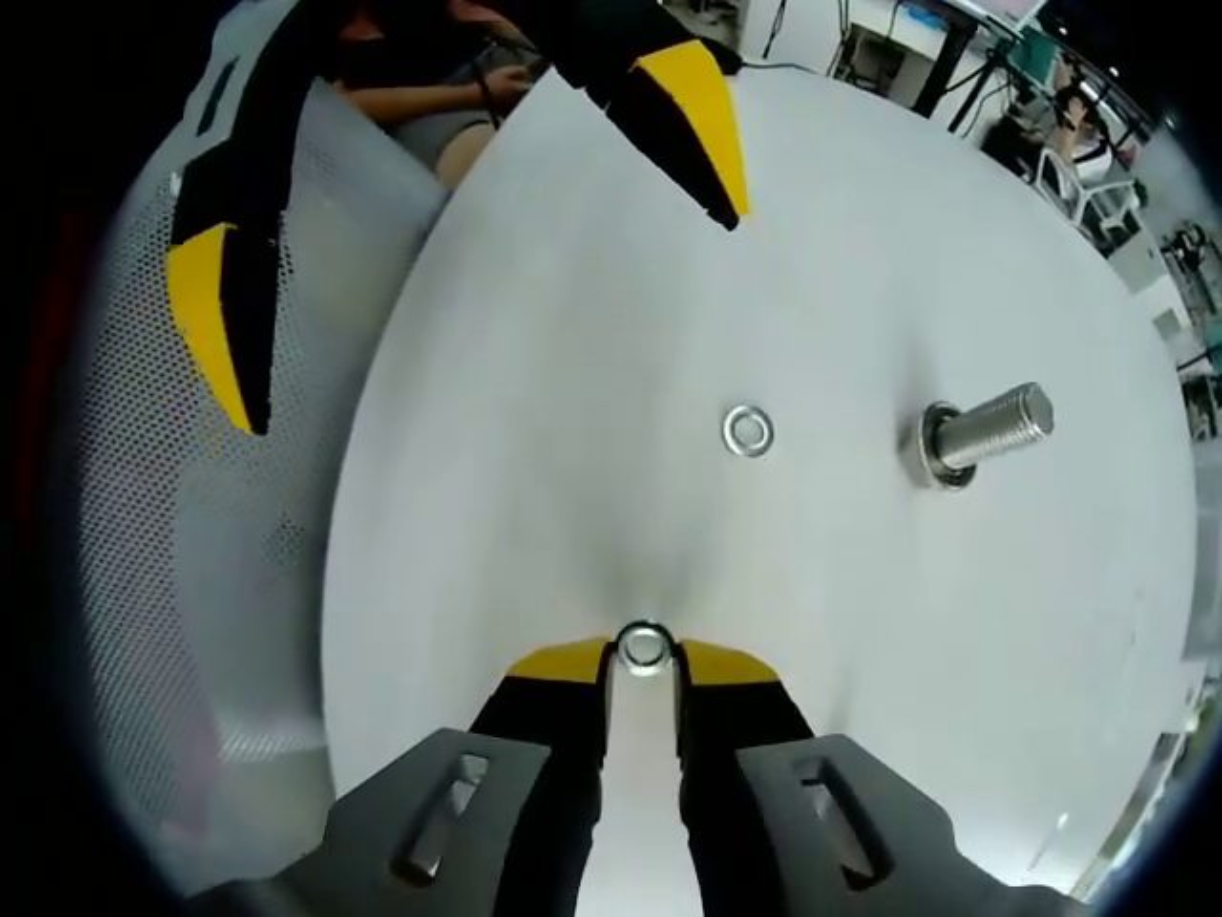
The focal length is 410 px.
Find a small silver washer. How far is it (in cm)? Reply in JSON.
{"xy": [745, 428], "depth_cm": 14.0}
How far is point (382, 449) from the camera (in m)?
0.144
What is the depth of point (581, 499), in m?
0.137
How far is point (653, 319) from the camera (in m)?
0.150
